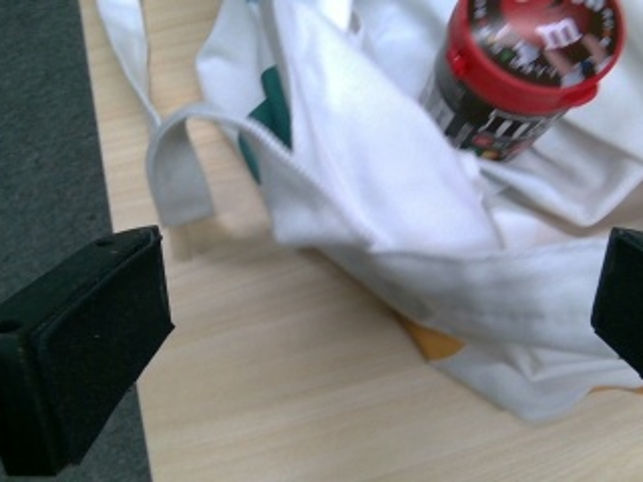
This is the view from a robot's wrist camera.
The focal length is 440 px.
Query: Would you say the jar lies more than 4 inches from where the camera is? Reply YES or NO.
Result: YES
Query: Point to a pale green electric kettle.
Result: not in view
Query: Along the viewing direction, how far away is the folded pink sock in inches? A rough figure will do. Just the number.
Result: folded pink sock not found
